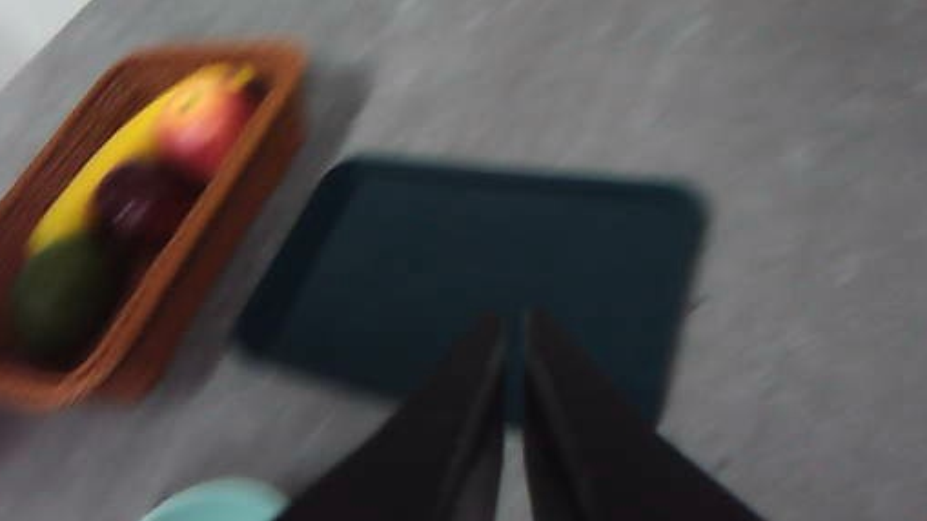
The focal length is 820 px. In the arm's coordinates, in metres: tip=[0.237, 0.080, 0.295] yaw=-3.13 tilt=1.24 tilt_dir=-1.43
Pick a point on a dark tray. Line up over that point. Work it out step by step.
Dark tray: pixel (479, 275)
Going straight down, the gripper lands: below the picture
Error right in the picture: about -0.109 m
Error up in the picture: about 0.232 m
Picture right, in the arm's axes = (cos(yaw), sin(yaw)) = (cos(-3.13), sin(-3.13)) = (-1.000, -0.012)
Picture up, in the arm's axes = (-sin(yaw), cos(yaw)) = (0.012, -1.000)
Move = error right * picture right + error up * picture up = -0.109 * (-1.000, -0.012) + 0.232 * (0.012, -1.000) = (0.112, -0.231) m
Goal = tip + move = (0.237, 0.080) + (0.112, -0.231) = (0.349, -0.151) m
Distance to move = sqrt(0.112^2 + (-0.231)^2) = 0.257 m
Lined up before moving (within 0.02 m)? 0.257 >= 0.02, so no
